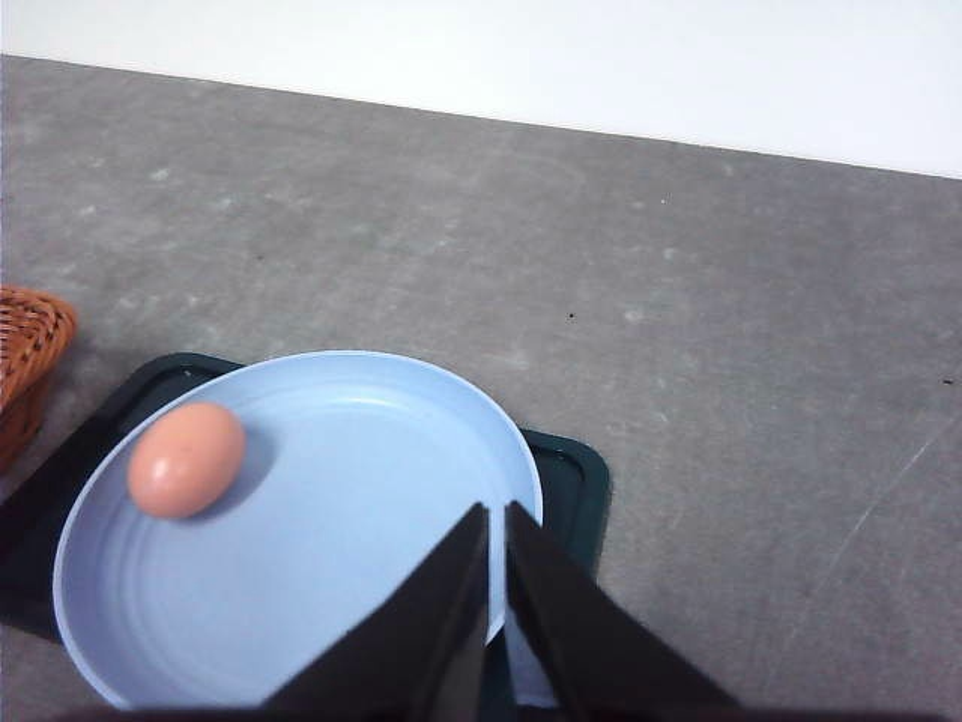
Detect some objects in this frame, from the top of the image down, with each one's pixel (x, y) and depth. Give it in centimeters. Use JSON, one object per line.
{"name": "brown wicker basket", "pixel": [36, 328], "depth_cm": 32.9}
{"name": "orange egg", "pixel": [185, 461], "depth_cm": 29.6}
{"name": "light blue plate", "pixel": [356, 465], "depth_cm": 33.9}
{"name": "black tray", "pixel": [574, 480], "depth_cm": 34.0}

